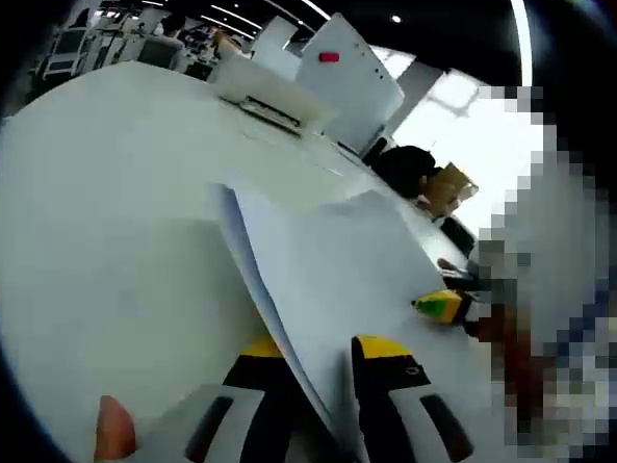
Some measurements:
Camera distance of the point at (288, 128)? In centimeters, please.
67.5

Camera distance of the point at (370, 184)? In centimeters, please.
78.4

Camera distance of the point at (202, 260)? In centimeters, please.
13.4

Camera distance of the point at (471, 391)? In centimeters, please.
16.7

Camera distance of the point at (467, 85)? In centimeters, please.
200.7

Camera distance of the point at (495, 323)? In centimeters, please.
19.5

